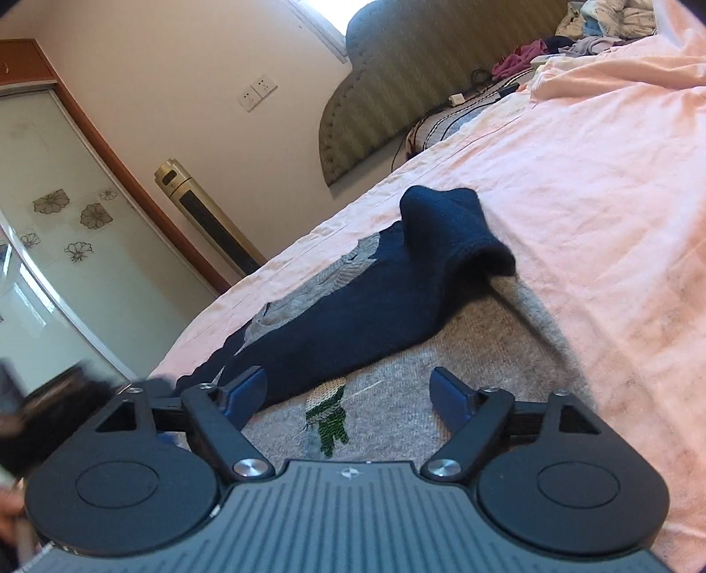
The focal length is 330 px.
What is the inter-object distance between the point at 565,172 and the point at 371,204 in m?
0.349

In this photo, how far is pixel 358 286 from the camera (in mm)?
283

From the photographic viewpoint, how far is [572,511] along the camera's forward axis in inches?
1.45

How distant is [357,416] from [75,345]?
1.053 m

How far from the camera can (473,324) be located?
0.158 metres

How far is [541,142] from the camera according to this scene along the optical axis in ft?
0.863

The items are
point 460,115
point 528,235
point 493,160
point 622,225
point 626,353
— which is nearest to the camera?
point 626,353

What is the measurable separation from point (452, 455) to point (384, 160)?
4.473 ft

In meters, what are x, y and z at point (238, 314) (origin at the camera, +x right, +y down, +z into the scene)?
(-0.190, 0.034, 0.542)

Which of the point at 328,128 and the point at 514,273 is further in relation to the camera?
the point at 328,128

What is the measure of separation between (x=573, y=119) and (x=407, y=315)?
283 millimetres

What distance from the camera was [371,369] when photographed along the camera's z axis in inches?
7.51

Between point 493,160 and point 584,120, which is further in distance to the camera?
point 493,160

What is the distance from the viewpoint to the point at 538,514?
39mm

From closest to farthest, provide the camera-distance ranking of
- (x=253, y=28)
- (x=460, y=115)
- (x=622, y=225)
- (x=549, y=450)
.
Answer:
(x=549, y=450) < (x=622, y=225) < (x=460, y=115) < (x=253, y=28)

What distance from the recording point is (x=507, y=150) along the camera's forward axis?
11.94 inches

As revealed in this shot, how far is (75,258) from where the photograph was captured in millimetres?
910

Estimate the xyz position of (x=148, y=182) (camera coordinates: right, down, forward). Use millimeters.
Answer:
(-998, -561, 1342)

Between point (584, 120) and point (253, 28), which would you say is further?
point (253, 28)

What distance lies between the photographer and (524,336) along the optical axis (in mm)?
127

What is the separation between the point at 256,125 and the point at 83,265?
91.2cm

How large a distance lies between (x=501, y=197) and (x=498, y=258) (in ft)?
0.362

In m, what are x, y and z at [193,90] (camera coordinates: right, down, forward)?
(-0.706, -0.925, 1.149)
